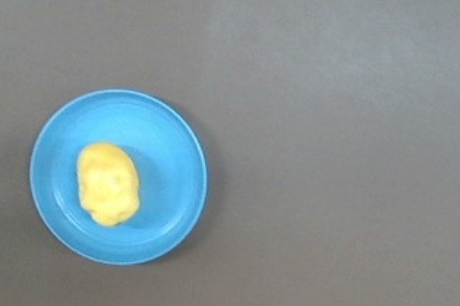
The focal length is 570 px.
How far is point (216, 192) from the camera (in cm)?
65.5
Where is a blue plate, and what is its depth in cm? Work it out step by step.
Pixel: (135, 122)
Endpoints: (56, 113), (181, 239)
Apparent size = √((181 − 56)² + (239 − 113)²) = 177 px
Real size ≈ 19.7 cm
Distance from the camera = focal length × real size / apparent size = 570 × 19.7 / 177 = 63.4 cm
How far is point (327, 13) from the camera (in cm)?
62.2
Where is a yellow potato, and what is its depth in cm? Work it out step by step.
Pixel: (109, 182)
Endpoints: (104, 143), (112, 226)
Apparent size = √((112 − 104)² + (226 − 143)²) = 83 px
Real size ≈ 9.0 cm
Distance from the camera = focal length × real size / apparent size = 570 × 9.0 / 83 = 61.8 cm
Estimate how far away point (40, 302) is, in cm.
68.0
